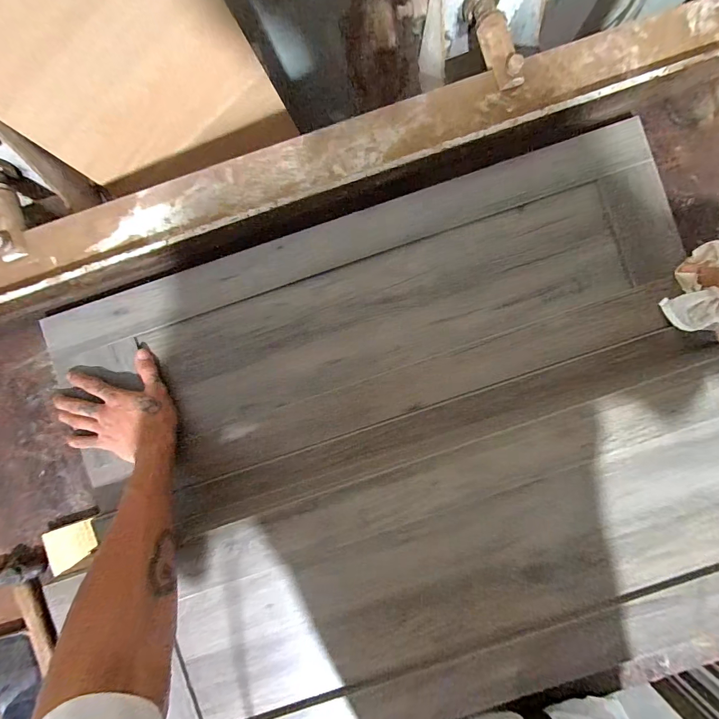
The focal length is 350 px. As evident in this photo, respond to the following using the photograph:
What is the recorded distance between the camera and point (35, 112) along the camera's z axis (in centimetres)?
43.7

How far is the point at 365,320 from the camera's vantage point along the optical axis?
465mm

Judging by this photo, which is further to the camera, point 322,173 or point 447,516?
point 322,173

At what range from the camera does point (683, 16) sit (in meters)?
0.448

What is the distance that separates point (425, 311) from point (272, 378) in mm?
225

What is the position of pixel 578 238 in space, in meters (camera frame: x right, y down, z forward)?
(0.293, -0.162, 0.464)

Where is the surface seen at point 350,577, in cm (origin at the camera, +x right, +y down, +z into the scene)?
(-0.9, 23.6, 37.7)

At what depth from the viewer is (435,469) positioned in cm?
36.9

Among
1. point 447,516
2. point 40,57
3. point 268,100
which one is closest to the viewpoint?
point 447,516

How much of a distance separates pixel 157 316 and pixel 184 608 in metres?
0.347

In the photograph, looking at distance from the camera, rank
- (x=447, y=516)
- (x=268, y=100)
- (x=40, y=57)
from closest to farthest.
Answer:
(x=447, y=516)
(x=40, y=57)
(x=268, y=100)

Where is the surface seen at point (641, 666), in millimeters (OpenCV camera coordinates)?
(384, 419, 473)

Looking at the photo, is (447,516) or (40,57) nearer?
(447,516)

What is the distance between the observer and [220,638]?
1.260 feet

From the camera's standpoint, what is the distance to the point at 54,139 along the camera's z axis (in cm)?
46.1

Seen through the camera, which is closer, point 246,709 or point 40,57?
point 246,709

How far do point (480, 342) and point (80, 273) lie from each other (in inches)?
20.36

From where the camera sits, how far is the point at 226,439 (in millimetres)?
459

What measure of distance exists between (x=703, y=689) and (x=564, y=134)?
2.892ft

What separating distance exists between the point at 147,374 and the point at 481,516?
0.441 metres

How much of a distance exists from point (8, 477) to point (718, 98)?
111.9 centimetres

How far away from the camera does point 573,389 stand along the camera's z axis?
1.388ft

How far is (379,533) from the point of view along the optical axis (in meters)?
0.373
